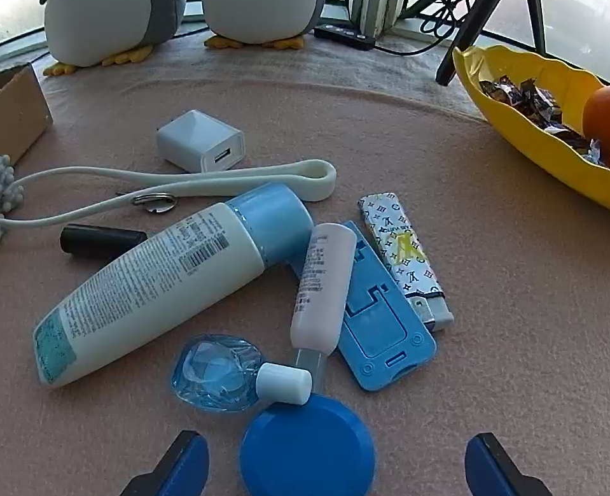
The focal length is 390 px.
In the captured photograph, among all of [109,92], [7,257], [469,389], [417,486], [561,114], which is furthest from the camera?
[109,92]

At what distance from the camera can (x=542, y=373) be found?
0.520 ft

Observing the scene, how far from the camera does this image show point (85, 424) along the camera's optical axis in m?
0.14

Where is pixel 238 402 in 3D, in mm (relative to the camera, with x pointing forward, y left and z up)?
(135, 25, -56)

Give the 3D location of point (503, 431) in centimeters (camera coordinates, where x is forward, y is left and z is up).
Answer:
(14.1, -8.6, -7.6)

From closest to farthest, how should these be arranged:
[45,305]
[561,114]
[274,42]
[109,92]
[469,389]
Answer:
[469,389] → [45,305] → [561,114] → [109,92] → [274,42]

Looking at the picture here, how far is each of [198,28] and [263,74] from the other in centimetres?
18.4

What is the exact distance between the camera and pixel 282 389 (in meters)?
0.13

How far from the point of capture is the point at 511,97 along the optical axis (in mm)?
265

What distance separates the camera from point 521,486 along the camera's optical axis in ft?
0.21

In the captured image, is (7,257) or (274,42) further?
(274,42)

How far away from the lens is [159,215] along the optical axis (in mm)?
216

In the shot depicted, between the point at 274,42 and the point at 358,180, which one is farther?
the point at 274,42

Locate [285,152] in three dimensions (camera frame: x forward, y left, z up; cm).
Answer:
(25.2, 1.3, 6.3)

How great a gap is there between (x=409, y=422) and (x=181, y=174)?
194 millimetres

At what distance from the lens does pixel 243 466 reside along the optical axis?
0.12m

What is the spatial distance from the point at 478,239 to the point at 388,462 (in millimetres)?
136

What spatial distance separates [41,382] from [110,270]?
0.07m

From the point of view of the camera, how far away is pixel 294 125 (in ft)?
0.90

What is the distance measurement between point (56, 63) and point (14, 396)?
42.6 centimetres

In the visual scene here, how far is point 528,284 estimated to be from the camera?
192mm

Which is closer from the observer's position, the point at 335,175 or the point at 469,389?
the point at 469,389

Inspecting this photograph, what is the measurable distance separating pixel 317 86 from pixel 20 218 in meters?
0.25
